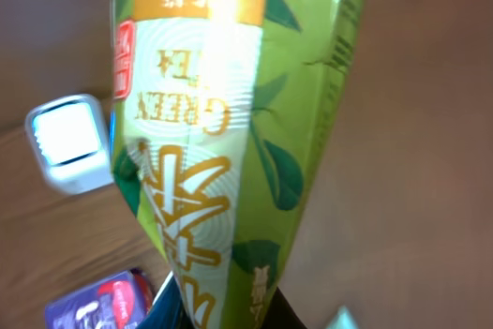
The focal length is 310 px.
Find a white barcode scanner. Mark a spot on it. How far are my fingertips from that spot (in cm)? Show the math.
Where the fingertips would meet: pixel (221, 279), depth ≈ 9.5 cm
White barcode scanner: pixel (66, 127), depth ≈ 42.8 cm
Forward = object depth - fingertip depth = 42.8 - 9.5 = 33.3 cm
Right of the fingertips ≈ -22.0 cm
Down from the fingertips ≈ -9.2 cm
Total distance = √(forward² + right² + down²) = √(33.3² + (-22.0)² + (-9.2)²) = 41.0 cm
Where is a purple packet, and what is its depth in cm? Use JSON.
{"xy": [100, 312], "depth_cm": 35.8}
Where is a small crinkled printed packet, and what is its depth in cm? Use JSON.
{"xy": [231, 66], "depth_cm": 5.8}
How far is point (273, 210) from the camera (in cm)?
6.4
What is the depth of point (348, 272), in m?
0.392
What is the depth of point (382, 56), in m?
0.490
